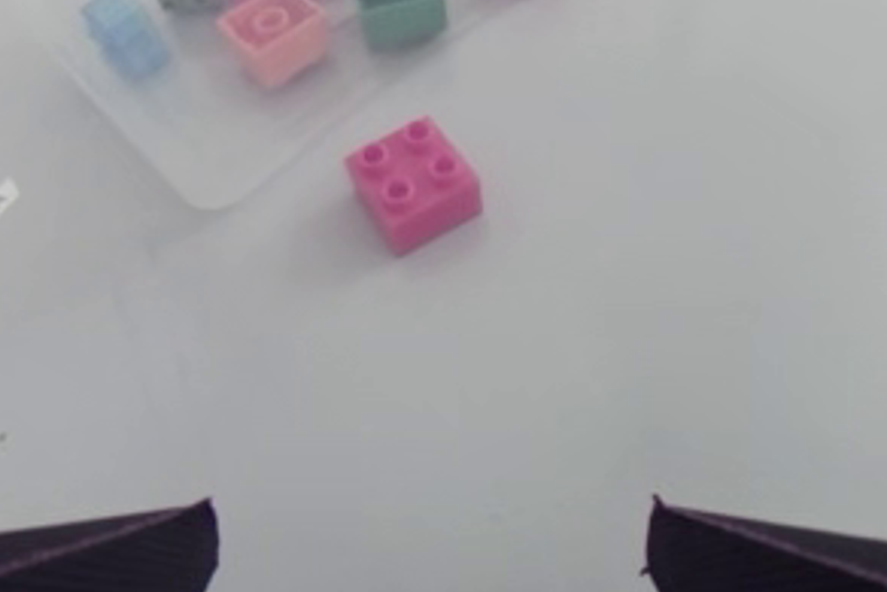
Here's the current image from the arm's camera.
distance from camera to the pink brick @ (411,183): 20.0 centimeters
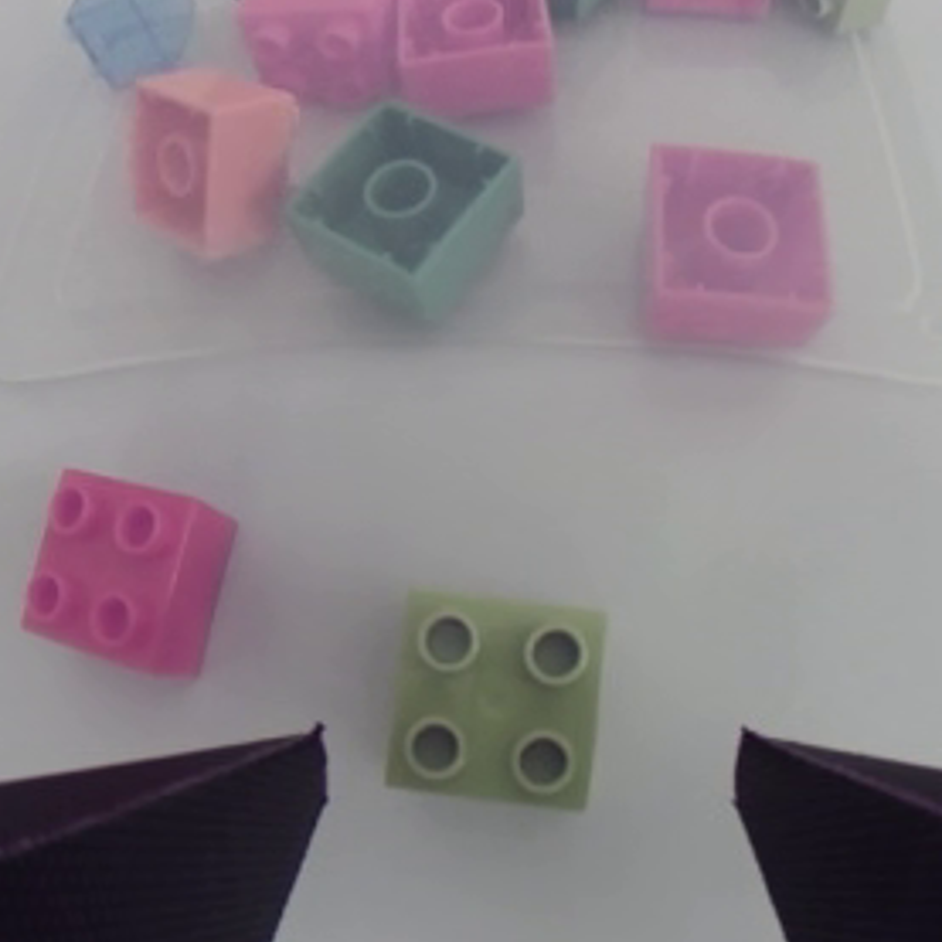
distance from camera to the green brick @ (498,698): 11.4 centimeters
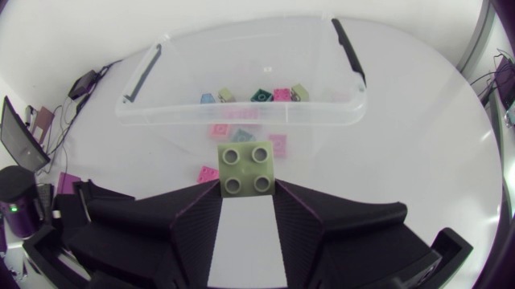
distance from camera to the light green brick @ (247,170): 9.9 centimeters
